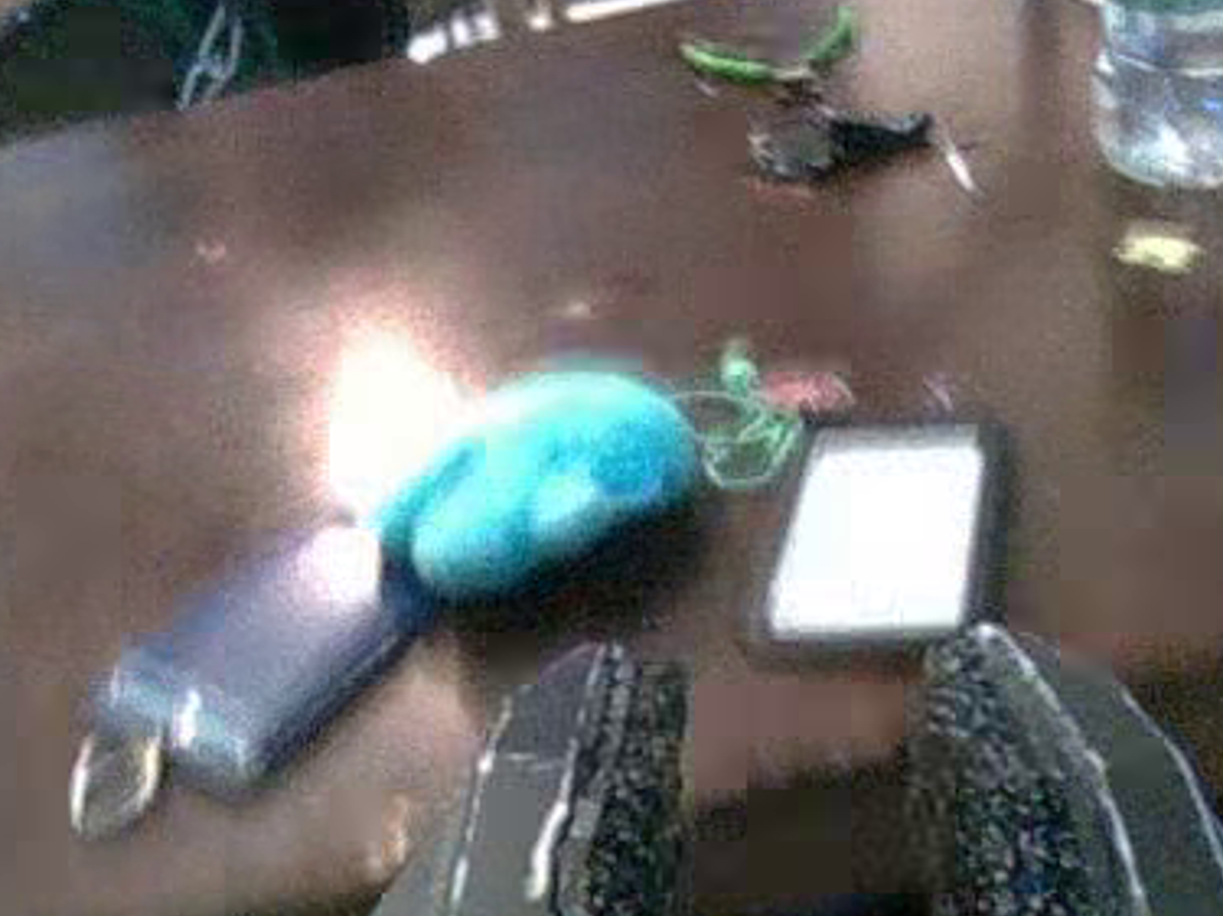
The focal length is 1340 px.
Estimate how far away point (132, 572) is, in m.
0.41
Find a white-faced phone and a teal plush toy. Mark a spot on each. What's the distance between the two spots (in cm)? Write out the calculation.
White-faced phone: pixel (885, 562), depth ≈ 34.2 cm
Teal plush toy: pixel (565, 454), depth ≈ 35.0 cm
Difference across the image ≈ 8.7 cm
Depth difference = 35.0 - 34.2 = 0.8 cm
Straight-line distance = √(difference across the image² + depth difference²) = √(8.7² + 0.8²) = 8.7 cm
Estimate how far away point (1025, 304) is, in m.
0.44
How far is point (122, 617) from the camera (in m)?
0.39
